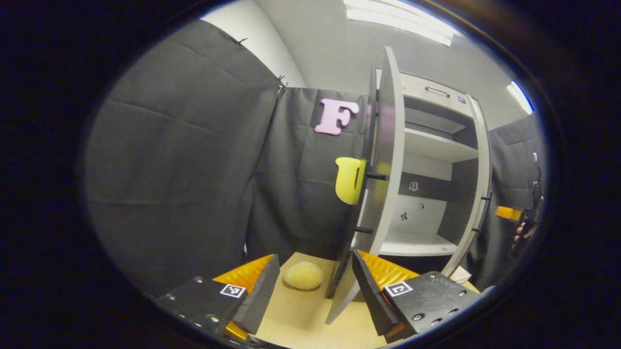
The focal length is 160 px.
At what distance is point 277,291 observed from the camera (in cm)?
57.2

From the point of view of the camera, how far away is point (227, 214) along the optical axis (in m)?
0.78

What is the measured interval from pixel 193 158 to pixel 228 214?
0.41 m

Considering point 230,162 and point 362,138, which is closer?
point 230,162

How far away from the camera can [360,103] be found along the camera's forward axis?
1.07 meters

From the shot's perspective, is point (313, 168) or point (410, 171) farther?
point (313, 168)

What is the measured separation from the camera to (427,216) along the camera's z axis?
59.9cm

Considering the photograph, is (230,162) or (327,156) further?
(327,156)

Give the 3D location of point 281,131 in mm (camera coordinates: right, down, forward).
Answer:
(-205, -372, 1056)

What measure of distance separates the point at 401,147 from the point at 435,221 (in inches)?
28.42

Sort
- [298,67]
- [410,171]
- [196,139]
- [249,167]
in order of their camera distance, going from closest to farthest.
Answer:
[196,139], [410,171], [249,167], [298,67]

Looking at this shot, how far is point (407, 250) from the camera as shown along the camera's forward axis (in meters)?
0.41

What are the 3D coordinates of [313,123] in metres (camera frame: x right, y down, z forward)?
(0.022, -0.438, 1.070)

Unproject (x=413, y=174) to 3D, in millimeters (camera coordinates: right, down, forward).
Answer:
(507, -11, 640)

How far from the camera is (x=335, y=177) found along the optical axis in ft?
3.22

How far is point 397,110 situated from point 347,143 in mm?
852

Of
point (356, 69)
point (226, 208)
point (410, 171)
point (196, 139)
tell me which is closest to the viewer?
point (196, 139)

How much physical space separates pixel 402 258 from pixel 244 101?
1377mm

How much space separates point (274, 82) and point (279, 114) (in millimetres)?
374

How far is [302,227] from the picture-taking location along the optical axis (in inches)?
38.23

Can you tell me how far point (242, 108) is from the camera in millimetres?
807

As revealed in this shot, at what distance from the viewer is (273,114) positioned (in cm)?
108.6

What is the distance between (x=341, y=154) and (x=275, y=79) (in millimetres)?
926
